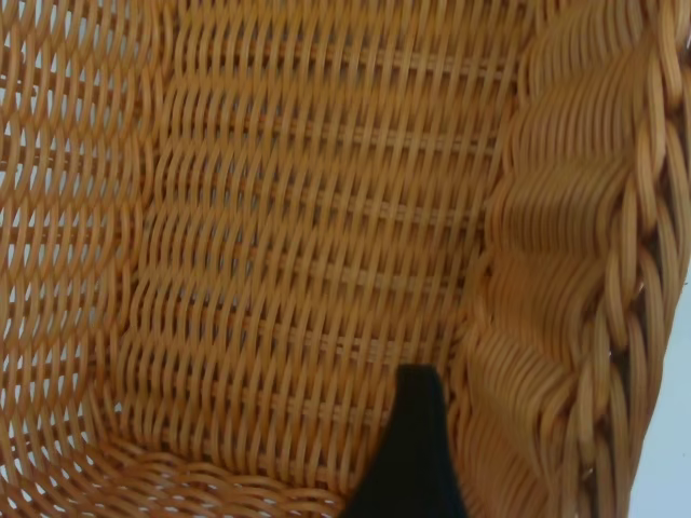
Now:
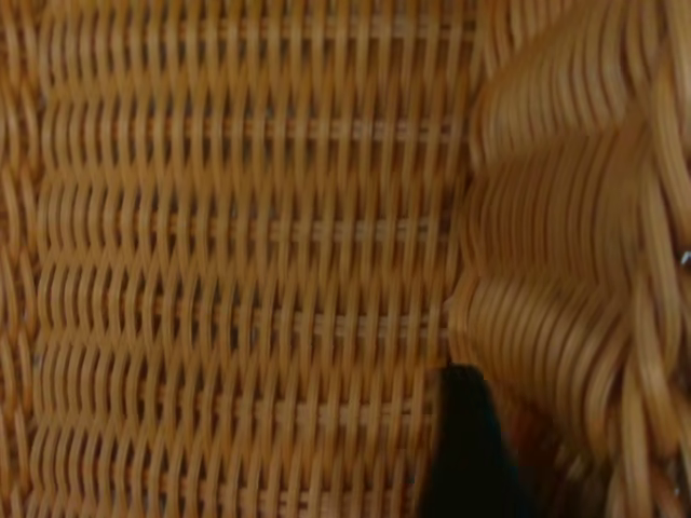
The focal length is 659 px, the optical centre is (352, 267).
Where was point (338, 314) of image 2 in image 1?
[400, 204]
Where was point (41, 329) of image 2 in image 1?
[154, 201]
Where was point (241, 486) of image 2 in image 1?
[308, 330]
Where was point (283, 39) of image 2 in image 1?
out of view
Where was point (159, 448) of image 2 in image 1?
[245, 297]
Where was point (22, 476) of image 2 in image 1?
[122, 316]
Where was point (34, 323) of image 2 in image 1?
[149, 195]
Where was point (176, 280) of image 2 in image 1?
[274, 167]
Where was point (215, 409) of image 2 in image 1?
[293, 271]
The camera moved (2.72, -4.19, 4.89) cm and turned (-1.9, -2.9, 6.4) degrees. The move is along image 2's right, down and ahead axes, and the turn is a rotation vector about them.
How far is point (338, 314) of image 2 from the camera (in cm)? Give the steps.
Same point in image 1: (400, 204)
Lens distortion: small
Without the rotation = (400, 204) rotated by (1.9, 2.9, -6.4) degrees = (425, 175)
Parallax in y = 175 - 314 = -139 px
Pixels from centre = 175 - 267 = -92 px
Depth = (focal length × move down - pixels from centre × move ahead) / parallax = (659 × (-4.19) - (-92) × 4.89) / (-139) = (-2761.21 - (-449.88)) / (-139) = -2311.33 / (-139) = 16.6 cm
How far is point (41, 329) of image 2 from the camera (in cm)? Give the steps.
Same point in image 1: (154, 201)
Lens distortion: small
Without the rotation = (154, 201) rotated by (1.9, 2.9, -6.4) degrees = (182, 200)
Parallax in x = 182 - 41 = 141 px
Pixels from centre = 182 - 352 = -170 px
Depth = (focal length × move right - pixels from centre × move ahead) / parallax = (659 × 2.72 - (-170) × 4.89) / 141 = (1792.48 - (-831.3)) / 141 = 2623.78 / 141 = 18.6 cm
